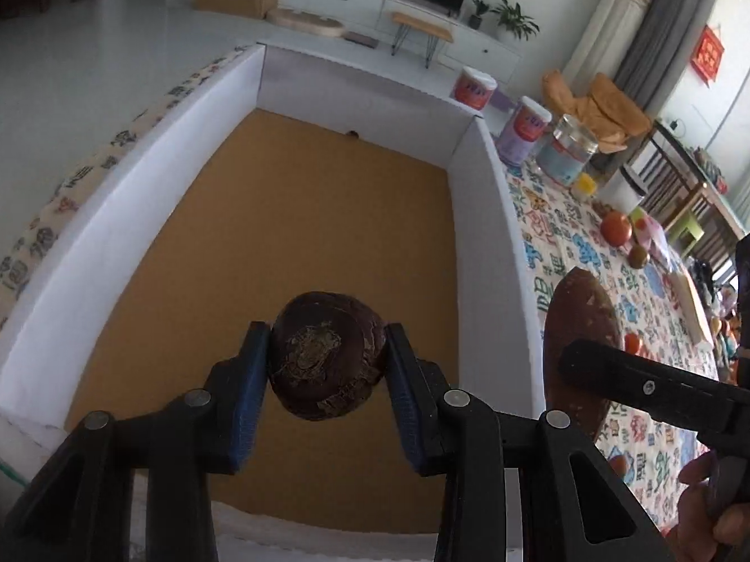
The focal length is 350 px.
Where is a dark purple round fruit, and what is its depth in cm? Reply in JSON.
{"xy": [325, 355], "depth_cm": 10.4}
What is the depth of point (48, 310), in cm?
15.7
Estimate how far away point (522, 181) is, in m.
0.54
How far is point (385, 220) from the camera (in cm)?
37.4
